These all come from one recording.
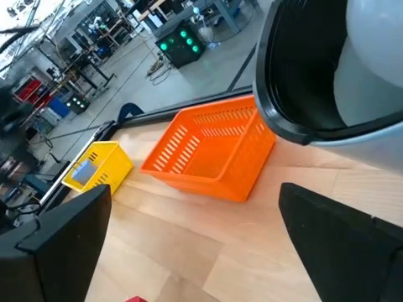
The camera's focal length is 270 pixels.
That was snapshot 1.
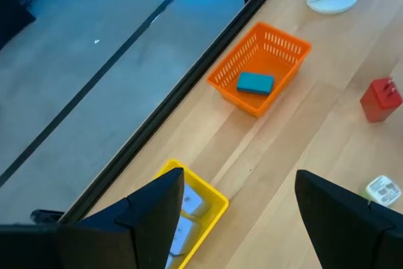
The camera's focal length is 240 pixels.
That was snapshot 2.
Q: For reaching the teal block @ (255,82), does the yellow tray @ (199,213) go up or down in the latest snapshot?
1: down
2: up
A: 2
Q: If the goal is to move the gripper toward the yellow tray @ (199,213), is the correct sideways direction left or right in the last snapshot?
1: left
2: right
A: 1
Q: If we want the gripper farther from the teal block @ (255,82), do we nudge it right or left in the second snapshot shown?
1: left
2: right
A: 1
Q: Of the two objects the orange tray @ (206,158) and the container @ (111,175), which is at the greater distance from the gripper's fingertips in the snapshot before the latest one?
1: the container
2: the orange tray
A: 1
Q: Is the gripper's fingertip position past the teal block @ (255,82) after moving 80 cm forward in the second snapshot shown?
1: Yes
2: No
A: 1
